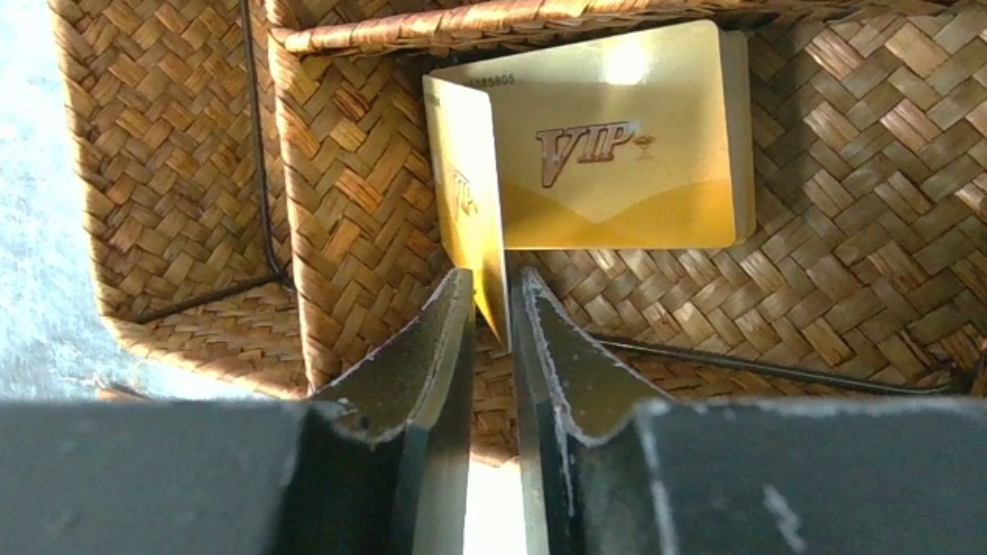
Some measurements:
Horizontal move in the image needed to bring the gold card at (x=459, y=108) to the basket at (x=830, y=301): right.
Sliding the basket at (x=830, y=301) over to the gold card at (x=459, y=108) would move it in the image in this vertical direction: up.
